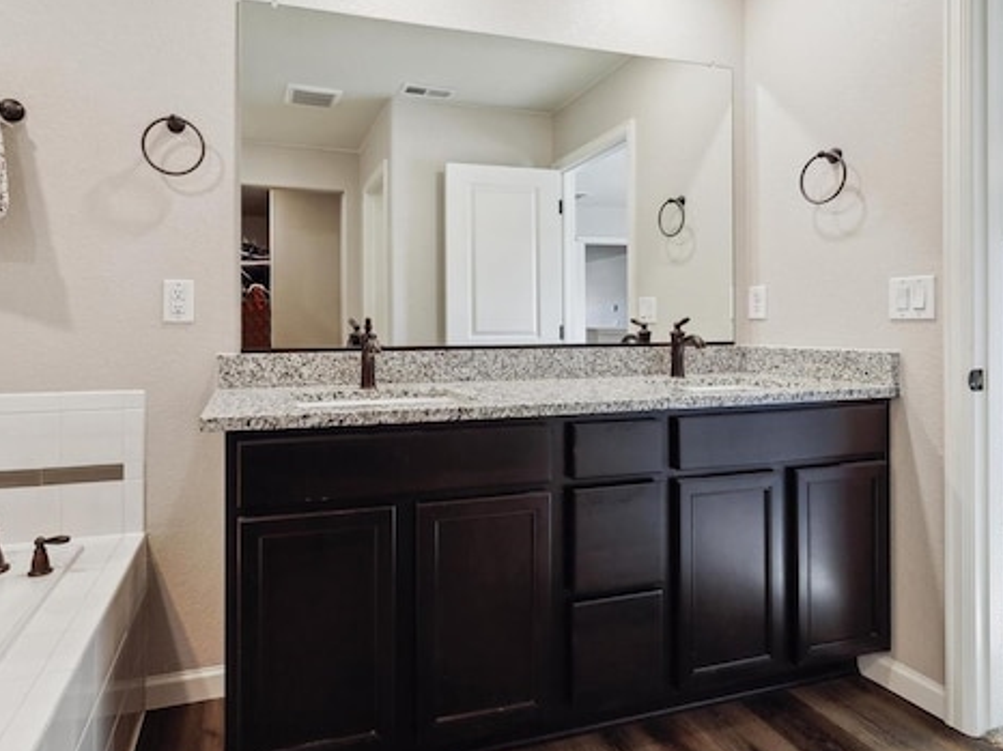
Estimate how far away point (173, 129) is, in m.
1.921
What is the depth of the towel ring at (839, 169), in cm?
217.0
